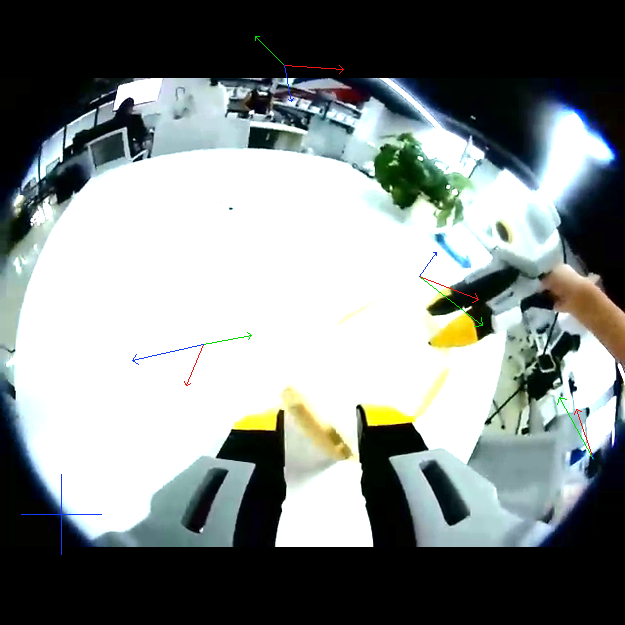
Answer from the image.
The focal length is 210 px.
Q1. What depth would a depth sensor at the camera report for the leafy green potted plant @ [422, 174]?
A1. That's 44.7 cm.

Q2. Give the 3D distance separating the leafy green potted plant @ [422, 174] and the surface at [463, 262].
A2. Roughly 35.4 cm in a straight line.

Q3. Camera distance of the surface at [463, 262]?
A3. Roughly 60.9 cm from the viewpoint.

